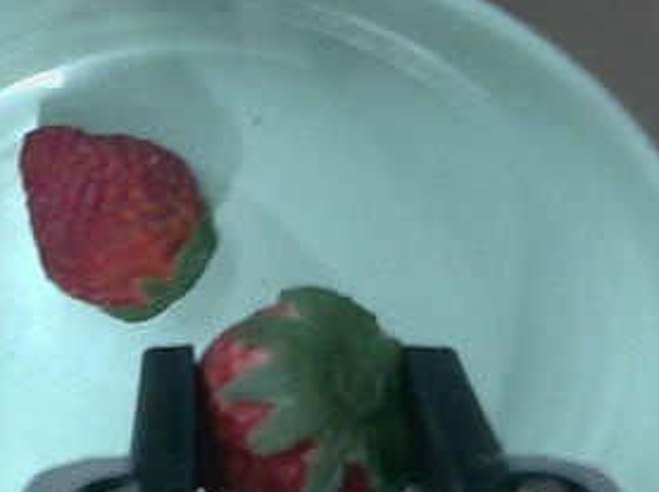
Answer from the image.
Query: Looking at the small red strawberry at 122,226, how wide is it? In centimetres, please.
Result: 3.0 cm
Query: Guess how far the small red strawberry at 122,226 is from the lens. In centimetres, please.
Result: 19.3 cm
